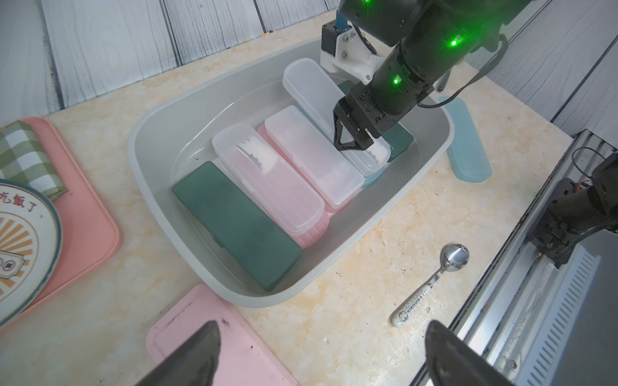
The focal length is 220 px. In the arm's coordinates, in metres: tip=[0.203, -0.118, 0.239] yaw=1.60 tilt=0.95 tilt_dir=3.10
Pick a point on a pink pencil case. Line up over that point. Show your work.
Pink pencil case: pixel (240, 344)
Where the gripper would land: (297, 322)
Gap right in the picture ≈ -0.069 m
Gap up in the picture ≈ -0.022 m
Picture right, in the arm's axes = (cos(yaw), sin(yaw)) = (cos(1.60), sin(1.60)) = (-0.029, 1.000)
Picture up, in the arm's axes = (-sin(yaw), cos(yaw)) = (-1.000, -0.029)
Move = gap right * picture right + gap up * picture up = -0.069 * (-0.029, 1.000) + (-0.022) * (-1.000, -0.029) = (0.024, -0.068) m
Goal = tip + move = (0.203, -0.118) + (0.024, -0.068) = (0.227, -0.186) m
Distance to move = sqrt(0.024^2 + (-0.068)^2) = 0.072 m
Lined up before moving (within 0.02 m)? 0.072 >= 0.02, so no
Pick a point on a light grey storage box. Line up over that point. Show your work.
Light grey storage box: pixel (150, 117)
Where the gripper would land: (297, 322)
Gap right in the picture ≈ -0.216 m
Gap up in the picture ≈ 0.237 m
Picture right, in the arm's axes = (cos(yaw), sin(yaw)) = (cos(1.60), sin(1.60)) = (-0.029, 1.000)
Picture up, in the arm's axes = (-sin(yaw), cos(yaw)) = (-1.000, -0.029)
Move = gap right * picture right + gap up * picture up = -0.216 * (-0.029, 1.000) + 0.237 * (-1.000, -0.029) = (-0.231, -0.223) m
Goal = tip + move = (0.203, -0.118) + (-0.231, -0.223) = (-0.028, -0.341) m
Distance to move = sqrt((-0.231)^2 + (-0.223)^2) = 0.321 m
Lined up before moving (within 0.02 m)? 0.321 >= 0.02, so no
